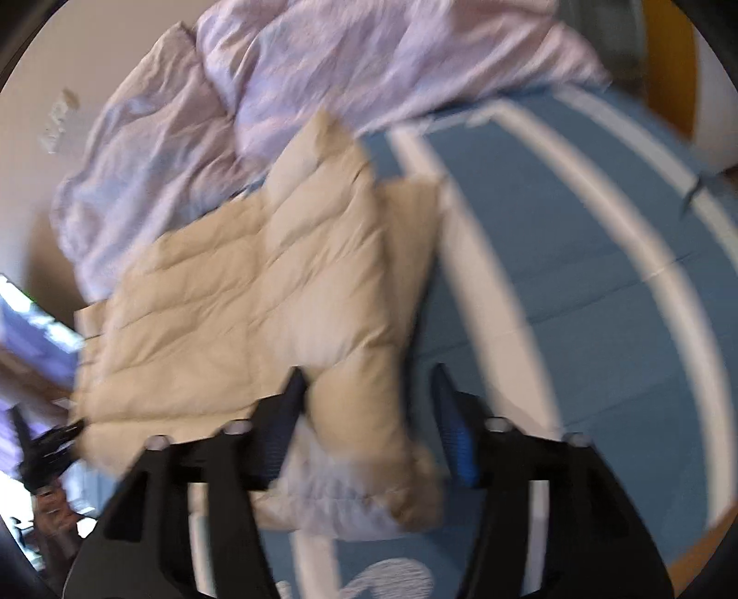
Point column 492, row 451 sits 6.7 centimetres from the camera.
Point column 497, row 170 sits 22.1 centimetres from the camera.
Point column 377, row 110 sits 30.9 centimetres from the camera.
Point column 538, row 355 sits 13.5 centimetres from the camera.
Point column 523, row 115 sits 25.8 centimetres from the camera.
